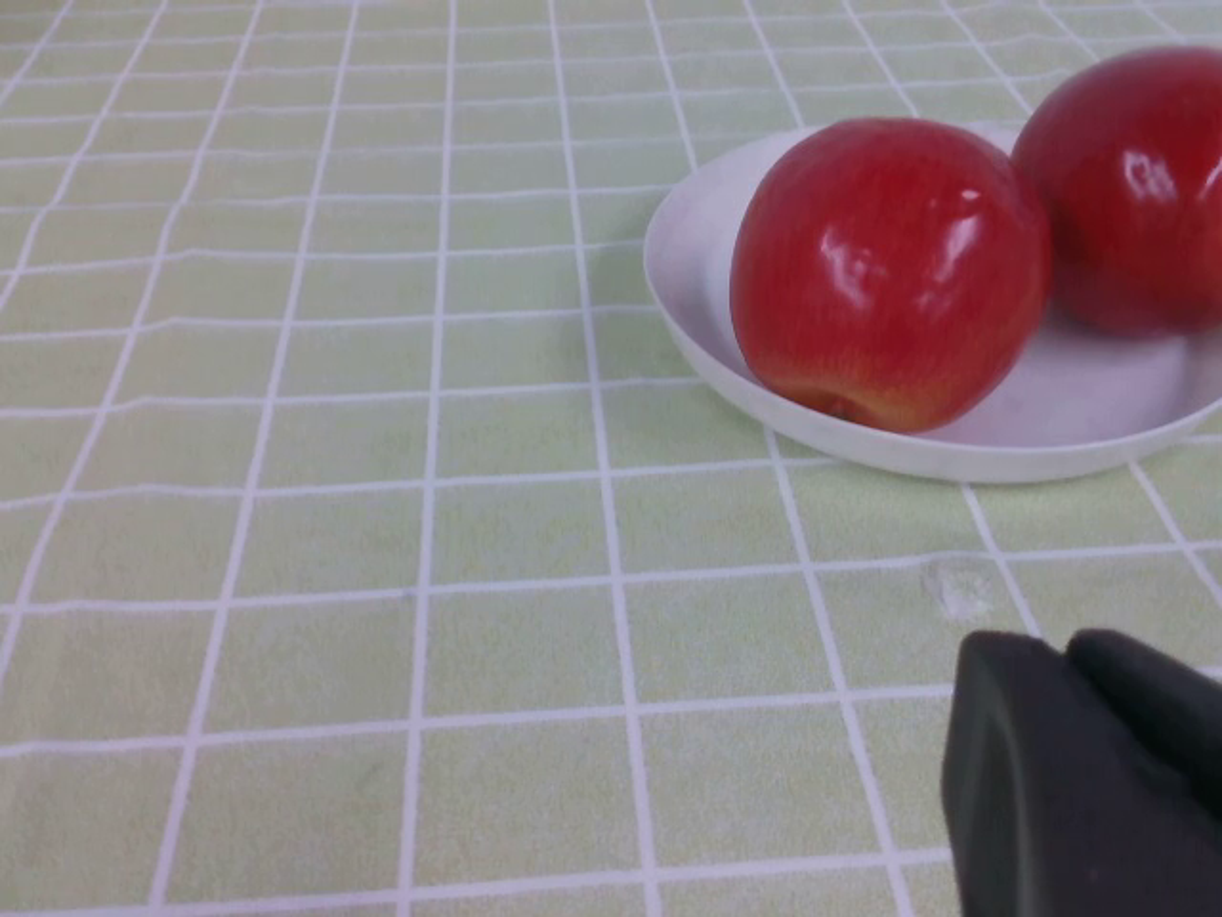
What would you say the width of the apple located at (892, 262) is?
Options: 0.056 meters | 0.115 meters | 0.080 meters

0.080 meters

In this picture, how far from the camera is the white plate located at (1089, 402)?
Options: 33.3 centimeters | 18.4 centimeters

33.3 centimeters

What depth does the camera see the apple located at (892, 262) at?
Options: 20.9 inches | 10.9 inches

10.9 inches

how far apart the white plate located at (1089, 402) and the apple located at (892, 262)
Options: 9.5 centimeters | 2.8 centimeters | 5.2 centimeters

9.5 centimeters

